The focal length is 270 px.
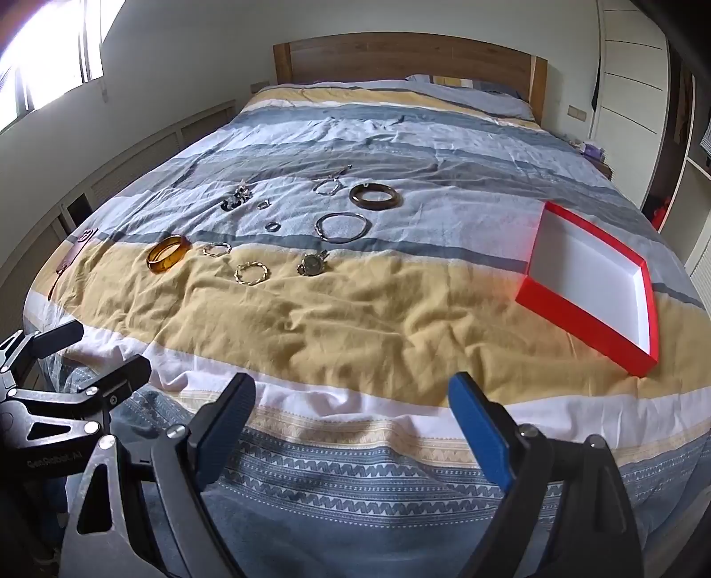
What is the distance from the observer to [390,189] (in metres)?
0.41

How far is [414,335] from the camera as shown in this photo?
0.23 m

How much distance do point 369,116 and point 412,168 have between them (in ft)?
1.99

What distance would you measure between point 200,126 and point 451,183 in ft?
6.13

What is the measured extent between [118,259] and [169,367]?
0.30 metres

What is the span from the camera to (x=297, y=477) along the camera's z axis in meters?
0.14

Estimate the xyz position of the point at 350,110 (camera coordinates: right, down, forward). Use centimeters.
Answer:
(-0.5, -80.9, 96.8)

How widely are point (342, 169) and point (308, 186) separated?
0.299 feet

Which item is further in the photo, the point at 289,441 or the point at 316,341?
the point at 316,341

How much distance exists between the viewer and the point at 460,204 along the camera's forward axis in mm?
379

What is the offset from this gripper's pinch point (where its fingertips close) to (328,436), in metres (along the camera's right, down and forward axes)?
(-0.017, 0.053, 0.033)

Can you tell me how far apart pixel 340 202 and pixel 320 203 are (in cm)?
2.9

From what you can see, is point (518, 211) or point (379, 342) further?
point (518, 211)

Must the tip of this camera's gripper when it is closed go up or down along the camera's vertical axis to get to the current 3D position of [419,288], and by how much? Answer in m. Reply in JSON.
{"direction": "up", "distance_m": 0.047}

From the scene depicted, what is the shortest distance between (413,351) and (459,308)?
6.4cm

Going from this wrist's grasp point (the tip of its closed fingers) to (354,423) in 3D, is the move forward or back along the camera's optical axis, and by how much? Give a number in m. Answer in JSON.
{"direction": "forward", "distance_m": 0.035}

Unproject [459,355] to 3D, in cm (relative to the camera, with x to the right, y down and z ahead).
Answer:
(9.0, 4.7, 21.3)

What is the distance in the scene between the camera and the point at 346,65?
1.29m

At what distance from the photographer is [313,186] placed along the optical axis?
0.43m

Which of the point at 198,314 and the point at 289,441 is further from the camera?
the point at 198,314

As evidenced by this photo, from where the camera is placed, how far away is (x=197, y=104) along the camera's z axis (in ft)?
4.23

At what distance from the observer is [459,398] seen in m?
0.10

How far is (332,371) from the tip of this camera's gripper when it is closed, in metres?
0.08

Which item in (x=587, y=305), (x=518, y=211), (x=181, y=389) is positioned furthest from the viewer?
(x=518, y=211)

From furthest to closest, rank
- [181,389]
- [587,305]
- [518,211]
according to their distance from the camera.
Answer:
[518,211]
[587,305]
[181,389]

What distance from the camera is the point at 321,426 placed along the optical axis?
0.535 ft

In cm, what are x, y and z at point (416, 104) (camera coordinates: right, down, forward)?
(31.0, -93.4, 104.1)
